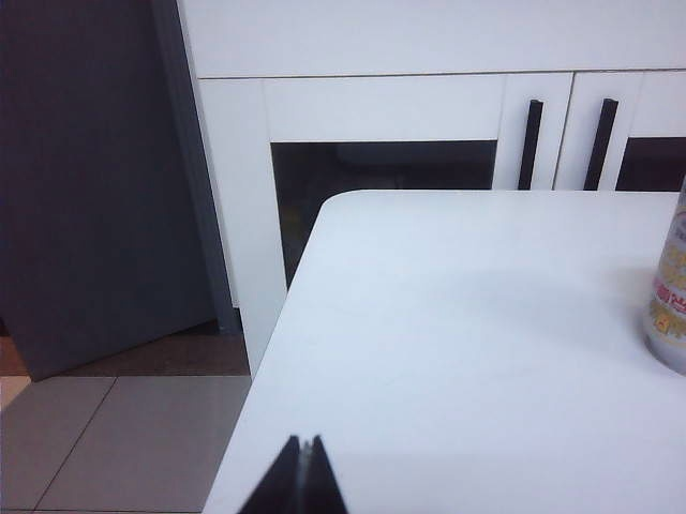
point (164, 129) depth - 1.232 m.
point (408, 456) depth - 0.239 m.
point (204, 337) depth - 1.591 m.
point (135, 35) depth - 1.102 m.
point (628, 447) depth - 0.240 m.
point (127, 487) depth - 1.120 m.
